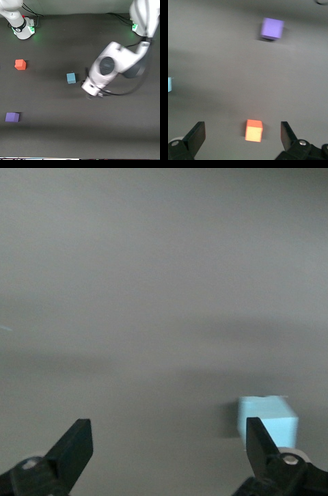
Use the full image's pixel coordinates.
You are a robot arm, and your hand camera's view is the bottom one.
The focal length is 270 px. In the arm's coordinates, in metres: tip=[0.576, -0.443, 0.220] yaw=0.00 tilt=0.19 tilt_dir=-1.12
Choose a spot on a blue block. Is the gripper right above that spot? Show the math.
Blue block: at (266, 416)
Spot straight below the gripper: (166, 340)
Offset right in the image ≈ 0.141 m
Offset up in the image ≈ -0.111 m
Image right, in the arm's axes = (cos(yaw), sin(yaw)) = (cos(0.00), sin(0.00)) = (1.000, 0.000)
Image up, in the arm's axes = (-sin(yaw), cos(yaw)) = (0.000, 1.000)
Move = offset right · image right + offset up · image up = 0.141 · (1.000, 0.000) + (-0.111) · (0.000, 1.000) = (0.141, -0.111) m
New position = tip + move = (0.576, -0.443) + (0.141, -0.111) = (0.717, -0.554) m
Distance to move = √(0.141² + (-0.111)²) = 0.179 m
Lined up (within 0.02 m)? 0.179 ≥ 0.02, so no
